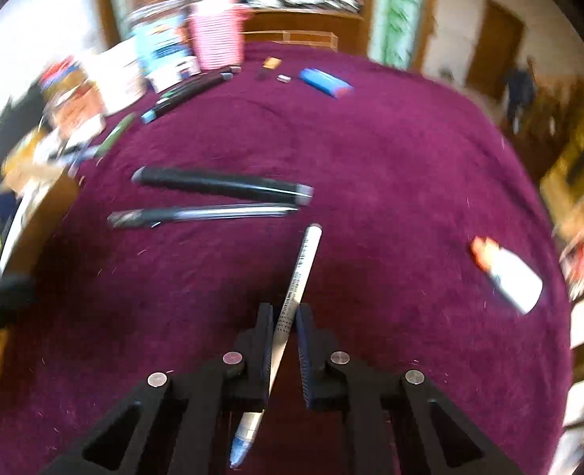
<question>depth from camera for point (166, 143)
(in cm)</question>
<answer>About 21.7 cm from the camera.</answer>
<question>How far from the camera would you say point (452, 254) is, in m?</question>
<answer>The depth is 0.153 m.</answer>
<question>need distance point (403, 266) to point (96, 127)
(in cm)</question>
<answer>Straight line: 39.1 cm.</answer>
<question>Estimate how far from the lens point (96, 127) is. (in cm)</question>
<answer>23.2 cm from the camera.</answer>
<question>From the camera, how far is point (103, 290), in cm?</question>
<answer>12.9 cm or so.</answer>
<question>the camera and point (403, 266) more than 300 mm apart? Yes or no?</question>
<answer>no</answer>
